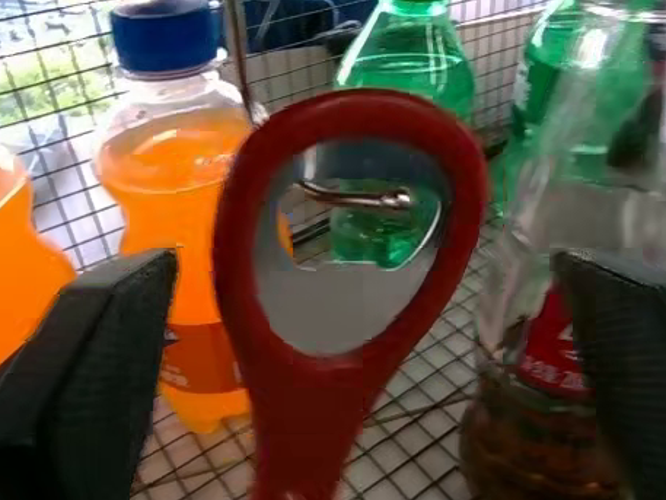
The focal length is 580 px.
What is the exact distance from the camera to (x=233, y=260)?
8.8 centimetres

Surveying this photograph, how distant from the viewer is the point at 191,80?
167 mm

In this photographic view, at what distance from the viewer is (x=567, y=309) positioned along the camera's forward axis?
102mm

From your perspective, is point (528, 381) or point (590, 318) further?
point (528, 381)

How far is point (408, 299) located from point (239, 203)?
34 millimetres

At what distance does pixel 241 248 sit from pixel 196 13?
101 millimetres

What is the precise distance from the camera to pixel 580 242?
140 mm

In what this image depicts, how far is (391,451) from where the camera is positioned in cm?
23.4

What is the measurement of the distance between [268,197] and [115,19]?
0.103 meters

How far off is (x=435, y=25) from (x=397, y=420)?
17.1 cm

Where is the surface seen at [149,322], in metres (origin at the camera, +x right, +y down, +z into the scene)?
(-0.028, 0.011, 0.088)

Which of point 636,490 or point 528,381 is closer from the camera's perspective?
point 636,490

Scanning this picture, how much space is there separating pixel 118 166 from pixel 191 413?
11.2cm

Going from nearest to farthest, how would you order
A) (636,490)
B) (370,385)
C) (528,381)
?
(636,490) → (370,385) → (528,381)

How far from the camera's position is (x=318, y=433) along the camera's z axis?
108 millimetres

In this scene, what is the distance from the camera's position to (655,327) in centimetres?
7.4

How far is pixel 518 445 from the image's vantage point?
18.5 centimetres

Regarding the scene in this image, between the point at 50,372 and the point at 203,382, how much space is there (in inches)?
6.33

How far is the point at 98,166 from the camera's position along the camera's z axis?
6.81 inches

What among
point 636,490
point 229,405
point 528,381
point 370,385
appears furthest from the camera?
point 229,405

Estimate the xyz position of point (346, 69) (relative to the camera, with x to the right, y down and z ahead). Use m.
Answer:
(0.006, -0.084, 0.264)

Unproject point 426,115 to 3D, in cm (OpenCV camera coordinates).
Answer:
(1.4, -2.1, 8.8)

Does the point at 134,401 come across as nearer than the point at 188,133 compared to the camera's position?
Yes
